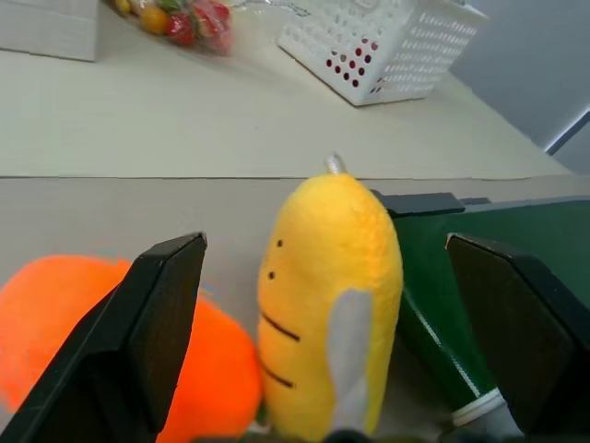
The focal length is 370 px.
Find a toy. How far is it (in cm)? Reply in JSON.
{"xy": [330, 274], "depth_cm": 10.8}
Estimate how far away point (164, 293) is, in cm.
7.3
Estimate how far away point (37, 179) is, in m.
0.187
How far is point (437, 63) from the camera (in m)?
0.475
